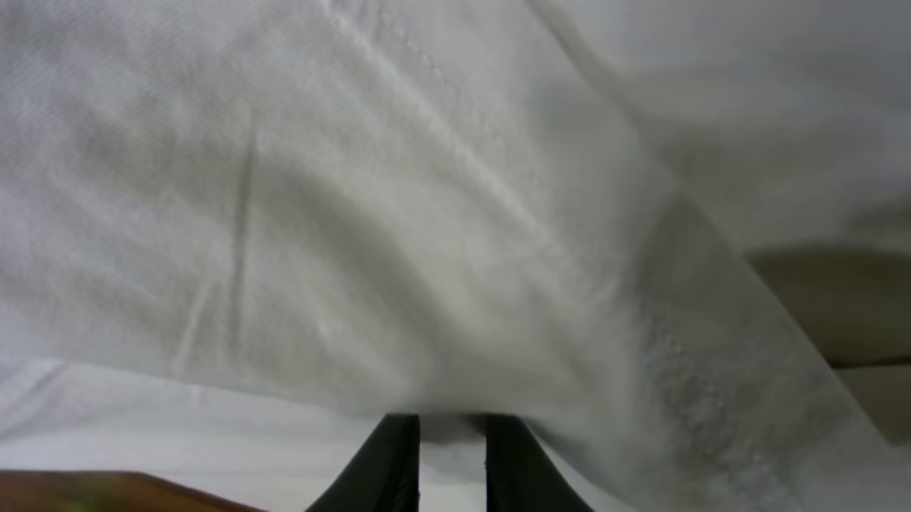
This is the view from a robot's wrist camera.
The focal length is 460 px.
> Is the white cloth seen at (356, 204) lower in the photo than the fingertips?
No.
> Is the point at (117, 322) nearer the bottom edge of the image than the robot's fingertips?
No.
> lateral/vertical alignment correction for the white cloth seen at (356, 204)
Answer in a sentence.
You point straight at the white cloth seen at (356, 204) after moving 0.7 inches left and 1.8 inches up.
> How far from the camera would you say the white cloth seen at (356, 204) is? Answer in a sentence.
The distance from the camera to the white cloth seen at (356, 204) is 3.2 inches.
